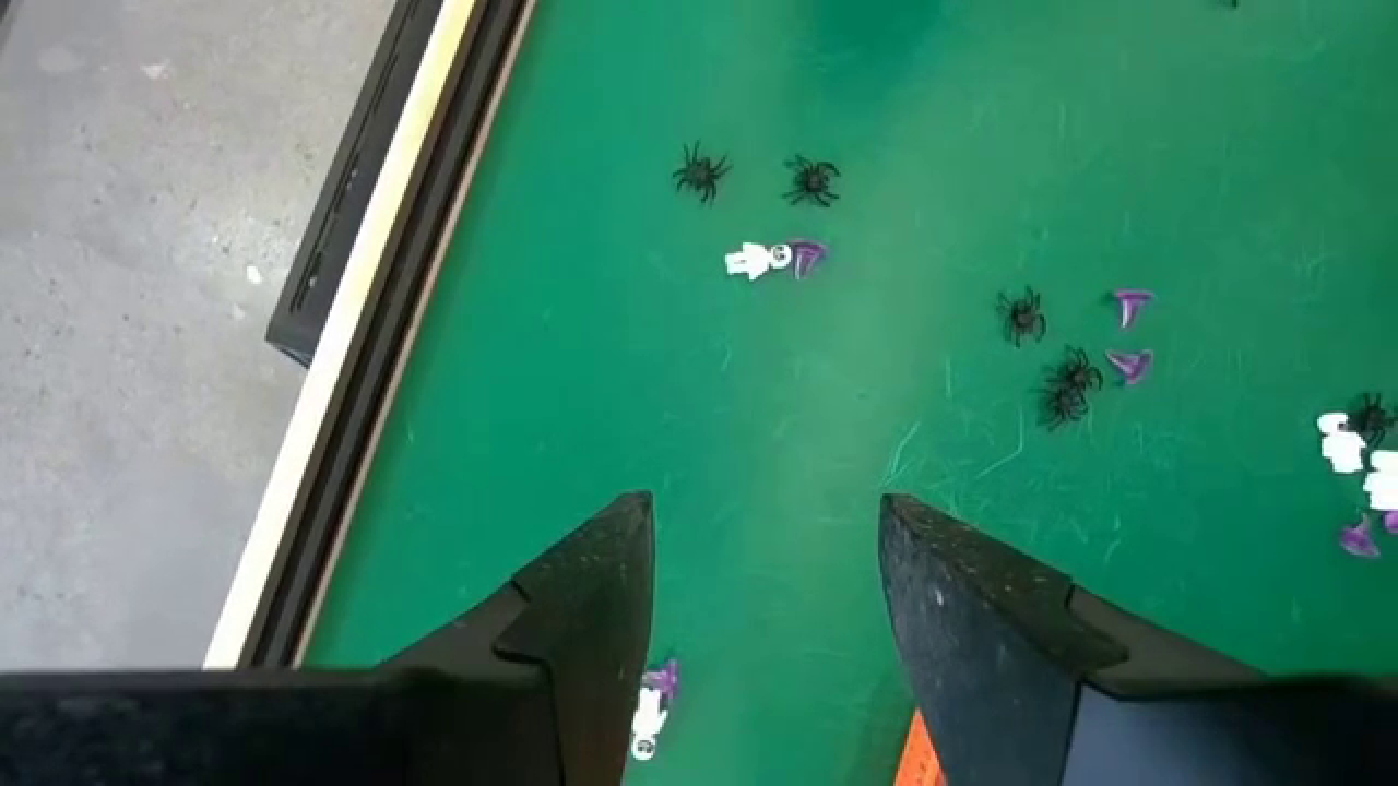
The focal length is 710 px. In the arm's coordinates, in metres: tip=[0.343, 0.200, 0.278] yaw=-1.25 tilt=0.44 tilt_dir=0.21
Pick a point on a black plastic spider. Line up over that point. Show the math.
Black plastic spider: at (702, 173)
Spot straight below the gripper: (700, 478)
Gap right in the picture ≈ 0.001 m
Gap up in the picture ≈ 0.168 m
Picture right, in the arm's axes = (cos(yaw), sin(yaw)) = (cos(-1.25), sin(-1.25)) = (0.315, -0.949)
Picture up, in the arm's axes = (-sin(yaw), cos(yaw)) = (0.949, 0.315)
Move = gap right × picture right + gap up × picture up = 0.001 × (0.315, -0.949) + 0.168 × (0.949, 0.315) = (0.160, 0.052) m
New position = tip + move = (0.343, 0.200) + (0.160, 0.052) = (0.503, 0.252) m
Distance to move = √(0.160² + 0.052²) = 0.168 m
Already lined up (within 0.02 m)? 0.168 ≥ 0.02, so no
